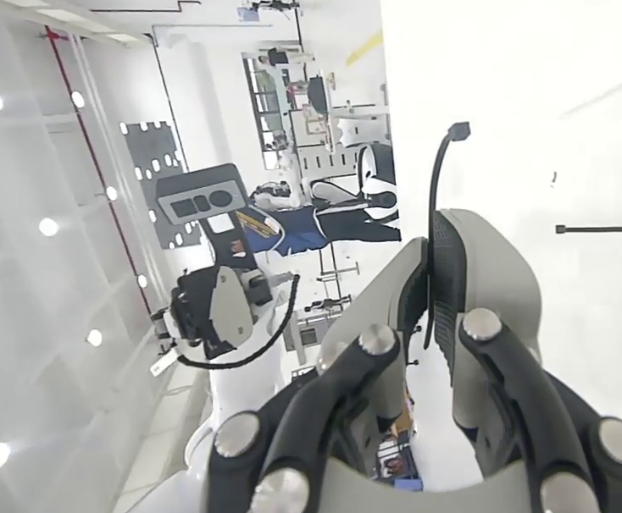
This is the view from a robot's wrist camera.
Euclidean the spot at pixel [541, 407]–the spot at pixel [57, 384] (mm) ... 6498
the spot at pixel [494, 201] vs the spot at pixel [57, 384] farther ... spot at pixel [57, 384]
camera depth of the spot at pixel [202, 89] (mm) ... 6390
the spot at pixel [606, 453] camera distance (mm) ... 56
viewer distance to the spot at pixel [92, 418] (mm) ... 6189
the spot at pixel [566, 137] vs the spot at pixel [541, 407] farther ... spot at pixel [566, 137]
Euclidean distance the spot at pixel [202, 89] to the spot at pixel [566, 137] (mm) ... 6887
